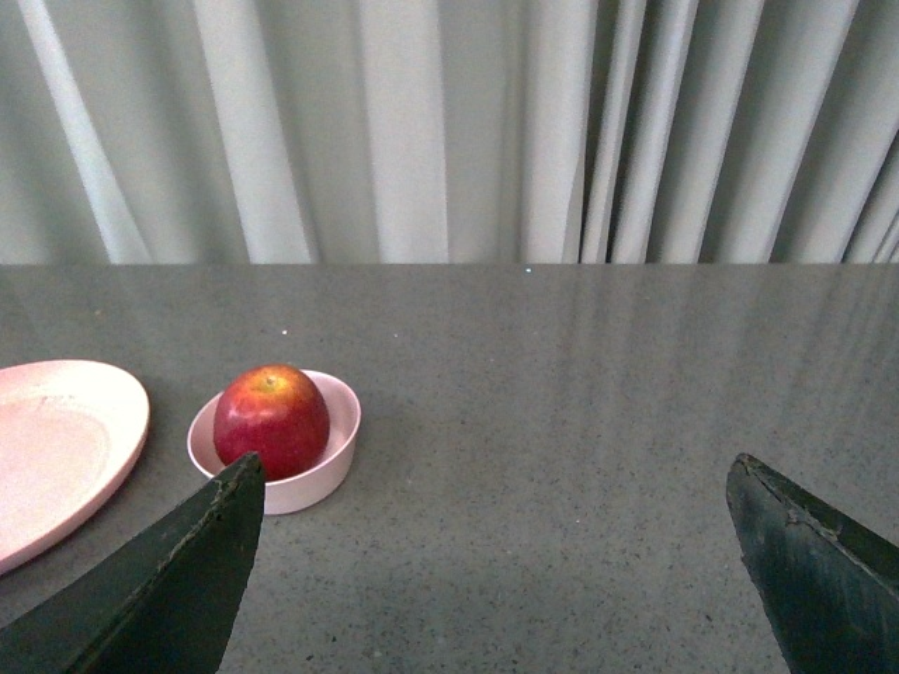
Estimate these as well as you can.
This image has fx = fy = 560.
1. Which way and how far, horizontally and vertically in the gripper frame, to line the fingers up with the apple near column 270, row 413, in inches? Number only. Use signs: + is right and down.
-4.9, 6.0
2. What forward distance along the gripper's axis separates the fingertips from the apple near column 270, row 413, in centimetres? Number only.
21.5
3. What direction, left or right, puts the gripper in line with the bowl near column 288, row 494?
left
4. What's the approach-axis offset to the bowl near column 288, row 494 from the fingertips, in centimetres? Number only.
19.2
